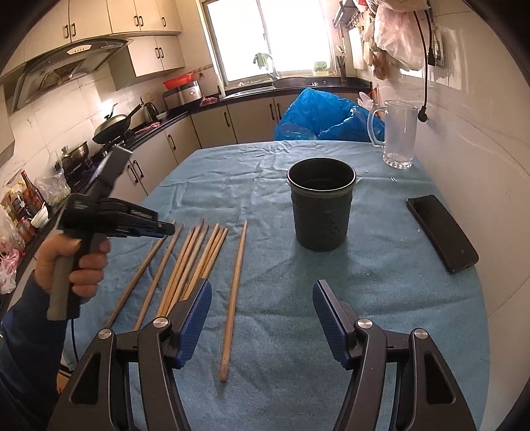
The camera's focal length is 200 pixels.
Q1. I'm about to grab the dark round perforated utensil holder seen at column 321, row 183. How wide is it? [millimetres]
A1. 68 millimetres.

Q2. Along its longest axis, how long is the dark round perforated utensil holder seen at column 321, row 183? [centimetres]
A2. 12.4 centimetres.

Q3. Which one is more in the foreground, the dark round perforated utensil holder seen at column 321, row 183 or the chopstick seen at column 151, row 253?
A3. The dark round perforated utensil holder.

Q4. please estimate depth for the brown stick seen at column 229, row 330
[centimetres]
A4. 20.3 centimetres.

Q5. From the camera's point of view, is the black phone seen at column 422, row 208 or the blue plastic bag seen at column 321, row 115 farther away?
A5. The blue plastic bag.

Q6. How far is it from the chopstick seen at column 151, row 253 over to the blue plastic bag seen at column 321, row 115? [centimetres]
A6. 76.6 centimetres.

